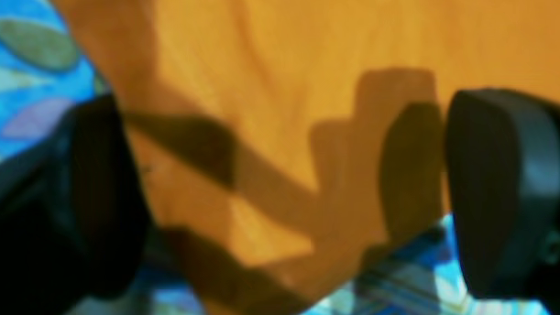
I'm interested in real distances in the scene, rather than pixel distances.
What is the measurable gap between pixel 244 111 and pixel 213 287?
0.04m

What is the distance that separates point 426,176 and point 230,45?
5.2 centimetres

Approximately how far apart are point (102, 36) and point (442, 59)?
0.07 metres

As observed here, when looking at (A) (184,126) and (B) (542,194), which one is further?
(A) (184,126)

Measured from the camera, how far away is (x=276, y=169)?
0.10m

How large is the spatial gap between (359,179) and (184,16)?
0.05 m

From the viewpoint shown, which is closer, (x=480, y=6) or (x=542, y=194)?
(x=542, y=194)

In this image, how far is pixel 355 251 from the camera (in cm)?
11.1

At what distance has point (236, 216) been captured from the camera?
103mm

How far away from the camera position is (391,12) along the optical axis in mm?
106

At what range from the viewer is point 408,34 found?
0.11 metres

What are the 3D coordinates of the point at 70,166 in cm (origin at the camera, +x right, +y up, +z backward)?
(-3.0, -0.1, -7.3)

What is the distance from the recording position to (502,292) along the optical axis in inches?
3.13

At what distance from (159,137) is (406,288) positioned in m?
0.07

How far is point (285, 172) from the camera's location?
0.10 m

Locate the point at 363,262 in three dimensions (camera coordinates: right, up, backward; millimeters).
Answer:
(19, -24, -111)

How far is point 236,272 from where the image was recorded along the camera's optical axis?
105 millimetres

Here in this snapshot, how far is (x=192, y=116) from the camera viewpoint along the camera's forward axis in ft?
0.32

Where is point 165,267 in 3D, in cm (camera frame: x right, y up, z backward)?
(-2.3, -2.3, -10.4)
